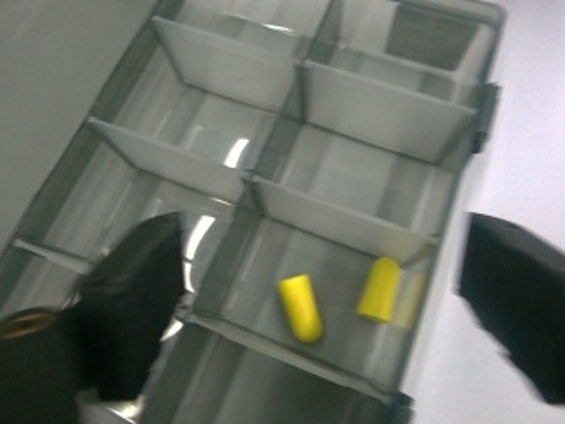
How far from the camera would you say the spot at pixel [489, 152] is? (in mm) 171 mm
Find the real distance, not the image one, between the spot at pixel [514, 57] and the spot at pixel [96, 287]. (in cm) 21.0 cm
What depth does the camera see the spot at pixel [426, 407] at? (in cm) 14.2 cm
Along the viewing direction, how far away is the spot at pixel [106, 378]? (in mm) 66 mm
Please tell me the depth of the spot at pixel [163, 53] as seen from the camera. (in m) 0.184 m
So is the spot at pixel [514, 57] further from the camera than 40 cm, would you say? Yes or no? no
